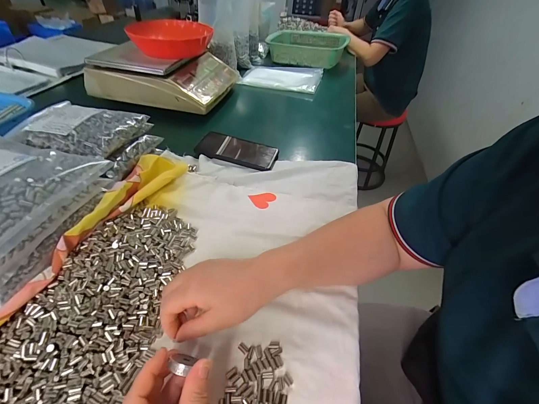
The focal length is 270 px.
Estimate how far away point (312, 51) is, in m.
1.010
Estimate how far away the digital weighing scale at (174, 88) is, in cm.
75.0
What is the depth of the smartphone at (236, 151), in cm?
55.7
